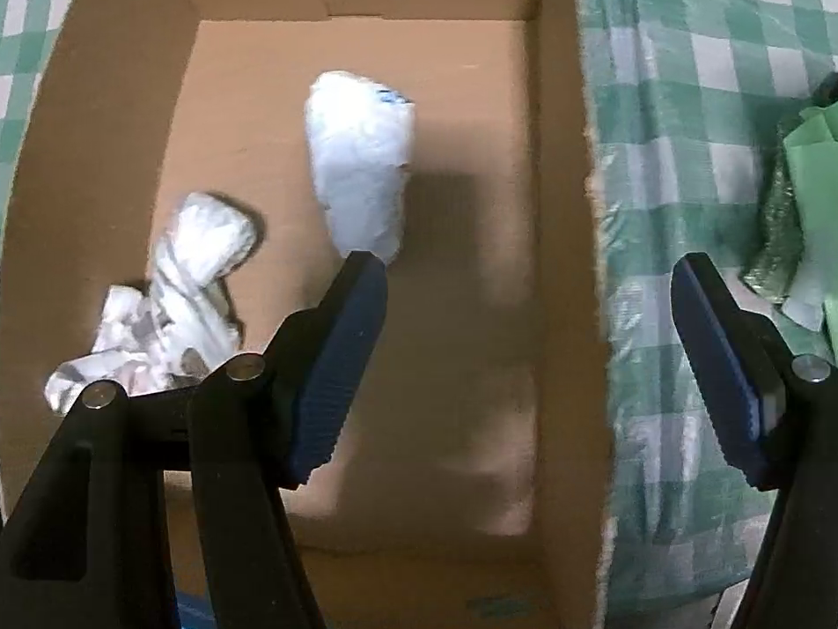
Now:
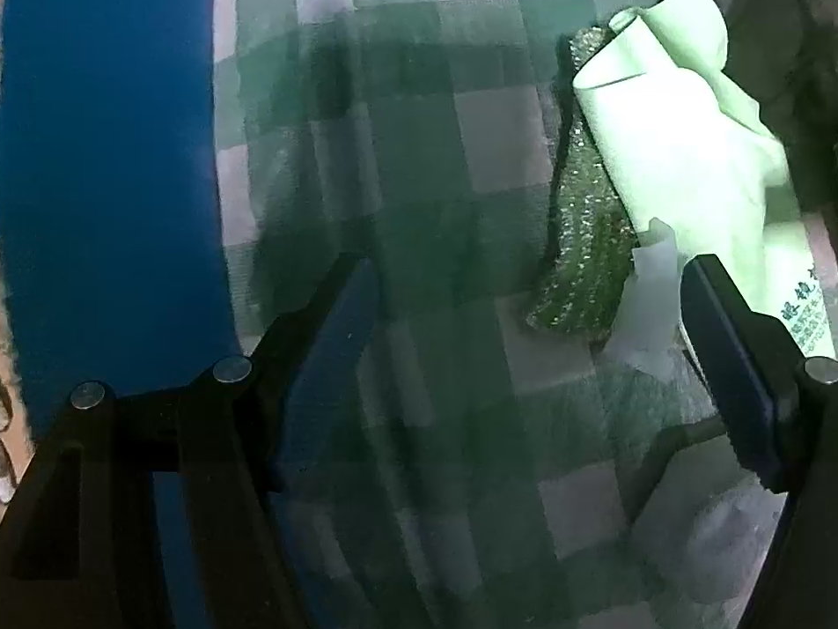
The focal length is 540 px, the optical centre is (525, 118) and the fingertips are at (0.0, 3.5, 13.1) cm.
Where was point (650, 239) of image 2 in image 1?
[812, 245]
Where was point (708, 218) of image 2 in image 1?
out of view
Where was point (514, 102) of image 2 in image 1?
[739, 154]
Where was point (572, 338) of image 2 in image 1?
[766, 299]
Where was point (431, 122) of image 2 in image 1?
[697, 156]
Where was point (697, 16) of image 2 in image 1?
out of view
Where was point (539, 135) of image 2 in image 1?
[751, 176]
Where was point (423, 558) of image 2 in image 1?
[658, 457]
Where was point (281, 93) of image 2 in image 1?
[605, 122]
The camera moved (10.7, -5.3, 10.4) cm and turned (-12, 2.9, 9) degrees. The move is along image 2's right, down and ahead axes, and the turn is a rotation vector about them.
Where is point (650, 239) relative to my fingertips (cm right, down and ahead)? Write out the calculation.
In image 1: (812, 245)
Lens distortion: large, but it mostly cancels out here
Corrected for the turn = (812, 245) rotated by (12, -2.9, -9) degrees = (780, 86)
Parallax in y = 86 - 239 = -153 px
Pixels from centre = 86 - 118 = -32 px
Depth = (focal length × move down - pixels from centre × move ahead) / parallax = (540 × (-5.3) - (-32) × 10.4) / (-153) = (-2862 - (-332.8)) / (-153) = -2529.2 / (-153) = 16.5 cm
Right of the camera ≈ 4.0 cm
Down from the camera ≈ 3.8 cm
From the fingertips = (right, down, depth) - fingertips = (4.0, 3.8, 16.5) - (0.0, 3.5, 13.1) = (4.0, 0.3, 3.4) cm
Is that point where the fingertips would close? no
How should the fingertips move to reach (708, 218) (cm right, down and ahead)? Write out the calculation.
In image 1: out of view, so can't triangulate
Depth by eye ≈ 16.8 cm
Right of the camera ≈ 6.0 cm
Down from the camera ≈ 3.3 cm
From the fingertips = (right, down, depth) - fingertips = (6.0, 3.3, 16.8) - (0.0, 3.5, 13.1) = (6.0, -0.2, 3.7) cm
Is that point where the fingertips would close? no
